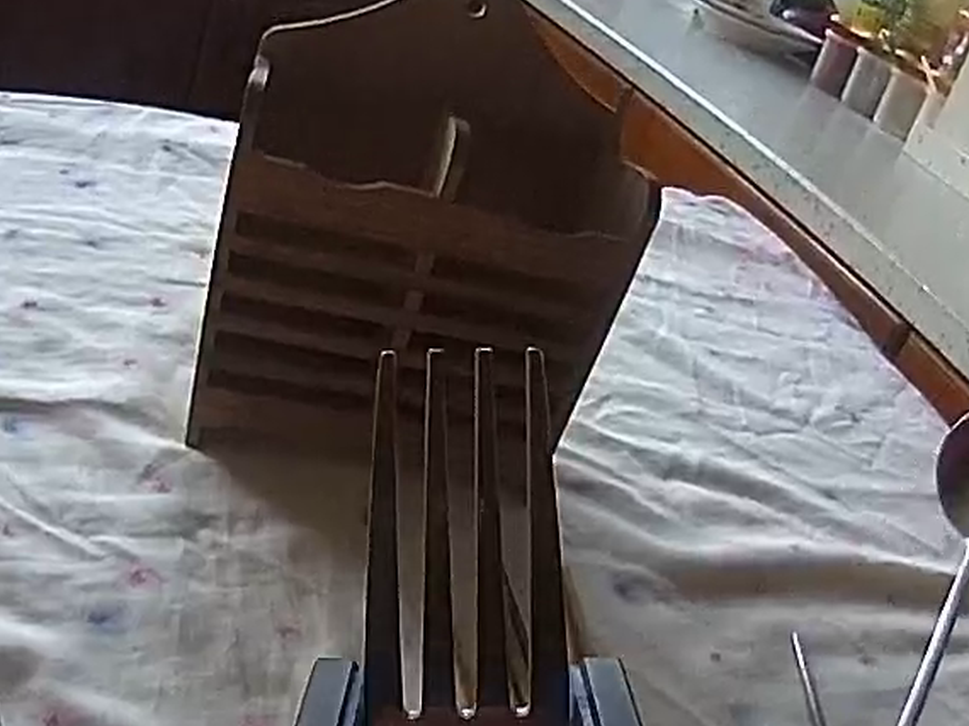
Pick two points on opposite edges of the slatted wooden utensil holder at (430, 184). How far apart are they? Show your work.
True span ~ 14.4 cm
Opposite edges: (227, 187), (640, 254)
Apparent span = sqrt((640 - 227)**2 + (254 - 187)**2) = 418 px
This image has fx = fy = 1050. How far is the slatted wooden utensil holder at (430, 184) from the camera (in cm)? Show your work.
Distance = focal length * true span / apparent span = 1050 * 14.4 / 418 = 36.2 cm
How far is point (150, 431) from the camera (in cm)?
38.0
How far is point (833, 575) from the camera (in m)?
0.441
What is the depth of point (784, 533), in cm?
45.5
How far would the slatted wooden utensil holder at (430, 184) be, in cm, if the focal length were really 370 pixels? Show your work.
Distance = focal length * true span / apparent span = 370 * 14.4 / 418 = 12.7 cm
